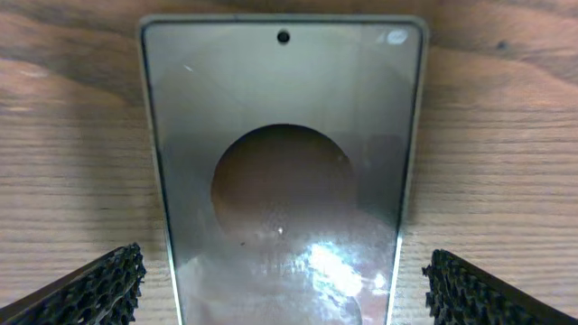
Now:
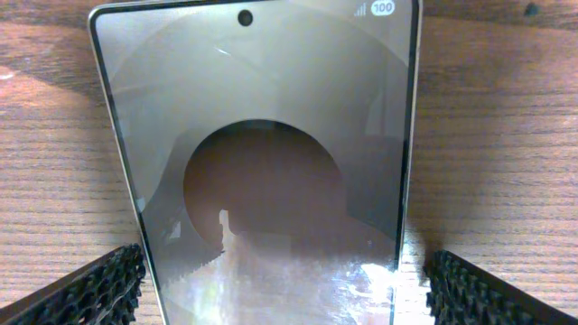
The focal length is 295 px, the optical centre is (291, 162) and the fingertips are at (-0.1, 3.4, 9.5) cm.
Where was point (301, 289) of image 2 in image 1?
[312, 276]
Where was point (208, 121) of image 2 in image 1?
[242, 123]
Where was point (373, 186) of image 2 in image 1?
[379, 184]
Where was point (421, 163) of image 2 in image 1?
[416, 166]
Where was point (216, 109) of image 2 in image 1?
[251, 113]
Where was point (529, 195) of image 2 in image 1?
[497, 193]
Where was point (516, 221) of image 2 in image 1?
[486, 215]
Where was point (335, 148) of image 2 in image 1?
[350, 151]
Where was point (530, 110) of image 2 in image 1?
[499, 124]
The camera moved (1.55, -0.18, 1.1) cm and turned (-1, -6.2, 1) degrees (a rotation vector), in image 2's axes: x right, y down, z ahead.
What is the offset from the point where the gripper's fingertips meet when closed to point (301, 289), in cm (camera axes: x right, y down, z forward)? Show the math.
Same point in image 1: (312, 276)
Lens distortion: small
Without the rotation = (312, 276) rotated by (1, 6.2, -1) degrees = (346, 271)
Disparity in x = 346 - 301 = 45 px
Pixels from centre = 346 - 291 = 55 px
Depth = (focal length × move right - pixels from centre × move ahead) / disparity = (295 × 1.55 - 55 × 1.1) / 45 = (457.25 - 60.5) / 45 = 396.75 / 45 = 8.8 cm
Right of the camera = (x - centre x) × depth / focal length = (301 - 291) × 8.8 / 295 = 0.3 cm
Down from the camera = (y - centre y) × depth / focal length = (289 - 162) × 8.8 / 295 = 3.8 cm
From the fingertips = (right, down, depth) - fingertips = (0.3, 3.8, 8.8) - (-0.1, 3.4, 9.5) = (0.4, 0.4, -0.7) cm
Would the fingertips close on that exact spot? yes
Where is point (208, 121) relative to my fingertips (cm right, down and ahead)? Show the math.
Same point in image 1: (242, 123)
Lens distortion: small
Without the rotation = (242, 123) rotated by (1, 6.2, -1) degrees = (274, 119)
Disparity in x = 274 - 208 = 66 px
Pixels from centre = 274 - 291 = -17 px
Depth = (focal length × move right - pixels from centre × move ahead) / disparity = (295 × 1.55 - (-17) × 1.1) / 66 = (457.25 - (-18.7)) / 66 = 475.95 / 66 = 7.2 cm
Right of the camera = (x - centre x) × depth / focal length = (208 - 291) × 7.2 / 295 = -2.0 cm
Down from the camera = (y - centre y) × depth / focal length = (121 - 162) × 7.2 / 295 = -1.0 cm
From the fingertips = (right, down, depth) - fingertips = (-2.0, -1.0, 7.2) - (-0.1, 3.4, 9.5) = (-1.9, -4.4, -2.3) cm
Would the fingertips close on that exact spot? no
